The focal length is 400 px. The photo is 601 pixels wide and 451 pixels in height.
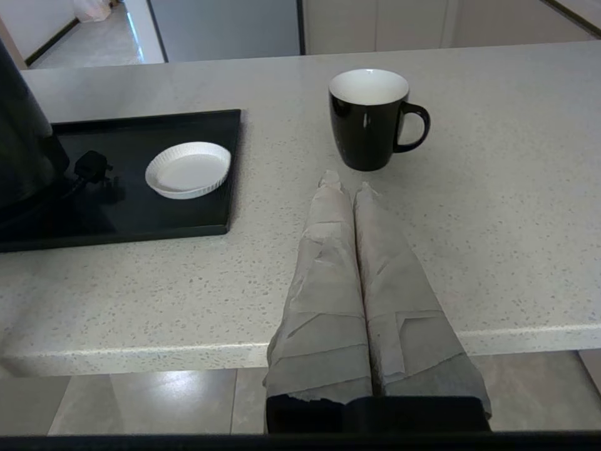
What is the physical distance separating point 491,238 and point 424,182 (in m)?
0.10

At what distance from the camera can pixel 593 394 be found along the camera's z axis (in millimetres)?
1115

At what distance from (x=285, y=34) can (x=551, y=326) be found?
159.5 centimetres

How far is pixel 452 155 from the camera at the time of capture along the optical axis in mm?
498

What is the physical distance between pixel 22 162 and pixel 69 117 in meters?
0.20

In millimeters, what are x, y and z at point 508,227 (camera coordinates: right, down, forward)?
(215, 2, 409)

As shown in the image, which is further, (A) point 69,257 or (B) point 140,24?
(B) point 140,24

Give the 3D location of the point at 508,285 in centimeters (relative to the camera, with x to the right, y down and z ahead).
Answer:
(19.0, 5.5, 36.1)

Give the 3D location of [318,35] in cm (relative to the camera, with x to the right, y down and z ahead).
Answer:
(8.4, -84.0, 179.3)

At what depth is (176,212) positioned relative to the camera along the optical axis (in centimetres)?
44.7

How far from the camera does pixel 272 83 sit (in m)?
0.65

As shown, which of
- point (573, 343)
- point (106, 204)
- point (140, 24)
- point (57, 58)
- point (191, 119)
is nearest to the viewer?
point (573, 343)

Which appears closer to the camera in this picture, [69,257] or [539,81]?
[69,257]

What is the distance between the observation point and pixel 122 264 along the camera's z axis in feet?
1.31

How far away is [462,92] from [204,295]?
489 millimetres

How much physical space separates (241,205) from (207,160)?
9.1 centimetres

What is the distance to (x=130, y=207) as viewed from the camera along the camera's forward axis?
1.500ft

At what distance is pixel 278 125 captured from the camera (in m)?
0.56

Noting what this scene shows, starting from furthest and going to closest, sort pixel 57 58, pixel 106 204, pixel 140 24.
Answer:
pixel 57 58
pixel 140 24
pixel 106 204

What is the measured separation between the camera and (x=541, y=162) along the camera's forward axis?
0.48 metres

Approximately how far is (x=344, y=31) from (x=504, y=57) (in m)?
1.24

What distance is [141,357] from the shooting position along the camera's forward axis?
34.4 cm
